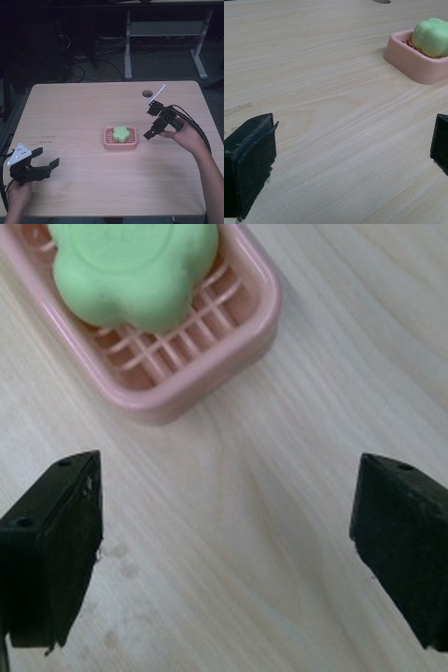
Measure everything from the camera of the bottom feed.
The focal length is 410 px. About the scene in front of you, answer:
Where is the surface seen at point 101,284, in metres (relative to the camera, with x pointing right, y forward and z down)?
(-0.043, 0.140, -0.058)

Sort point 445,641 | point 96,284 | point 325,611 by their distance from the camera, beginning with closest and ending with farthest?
point 445,641, point 96,284, point 325,611

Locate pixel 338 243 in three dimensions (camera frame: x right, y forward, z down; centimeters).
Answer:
(5.3, 19.2, -9.4)

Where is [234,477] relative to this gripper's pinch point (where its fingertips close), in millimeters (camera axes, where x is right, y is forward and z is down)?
(6, 73, 7)

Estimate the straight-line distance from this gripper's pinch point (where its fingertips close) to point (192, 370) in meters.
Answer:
0.057

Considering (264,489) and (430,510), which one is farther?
(264,489)

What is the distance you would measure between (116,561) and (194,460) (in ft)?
0.194

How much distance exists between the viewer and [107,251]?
5.45 inches

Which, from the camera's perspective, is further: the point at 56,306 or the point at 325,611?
the point at 325,611

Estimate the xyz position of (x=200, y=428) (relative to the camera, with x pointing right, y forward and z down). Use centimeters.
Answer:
(-1.1, 18.7, -0.9)

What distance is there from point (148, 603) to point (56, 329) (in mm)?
126

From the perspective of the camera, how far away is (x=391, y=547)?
0.088 m

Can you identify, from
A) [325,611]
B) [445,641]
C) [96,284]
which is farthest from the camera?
[325,611]

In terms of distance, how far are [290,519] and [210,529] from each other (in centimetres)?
3.6

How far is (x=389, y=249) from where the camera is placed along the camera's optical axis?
0.627ft

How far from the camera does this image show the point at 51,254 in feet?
0.562

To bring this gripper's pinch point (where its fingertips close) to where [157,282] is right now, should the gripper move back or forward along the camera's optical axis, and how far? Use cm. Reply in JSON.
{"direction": "forward", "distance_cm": 2.6}

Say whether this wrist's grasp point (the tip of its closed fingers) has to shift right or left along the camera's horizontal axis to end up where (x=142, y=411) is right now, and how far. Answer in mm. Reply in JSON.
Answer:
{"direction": "left", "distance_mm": 30}

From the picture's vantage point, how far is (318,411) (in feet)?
0.613

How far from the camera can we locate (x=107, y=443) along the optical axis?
187mm

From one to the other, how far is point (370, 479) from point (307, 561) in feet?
0.319

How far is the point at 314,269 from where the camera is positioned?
0.191 metres

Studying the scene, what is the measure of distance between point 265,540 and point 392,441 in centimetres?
7.1

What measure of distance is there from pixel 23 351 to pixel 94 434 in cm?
5.5

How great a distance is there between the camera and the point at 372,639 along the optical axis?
180 millimetres

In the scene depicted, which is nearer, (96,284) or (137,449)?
(96,284)

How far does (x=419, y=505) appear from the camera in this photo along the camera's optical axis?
7.9 centimetres
